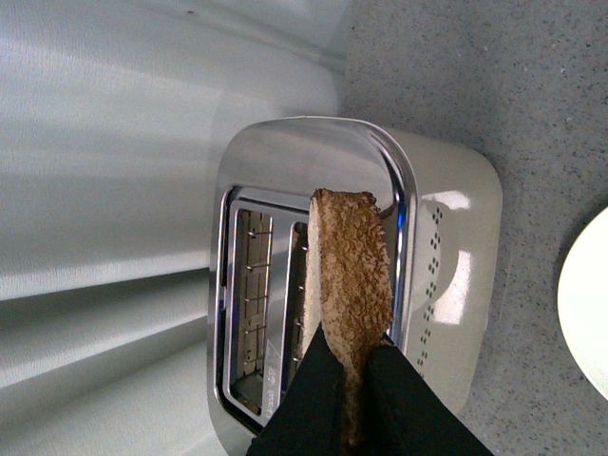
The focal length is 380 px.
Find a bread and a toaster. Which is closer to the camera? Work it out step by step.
Bread: pixel (347, 258), depth ≈ 8.8 cm
Toaster: pixel (435, 189), depth ≈ 19.7 cm
Comparison: 8.8 < 19.7
Closer to the camera: bread
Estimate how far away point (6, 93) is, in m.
0.228
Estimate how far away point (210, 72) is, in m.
0.306
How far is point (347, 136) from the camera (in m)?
0.193
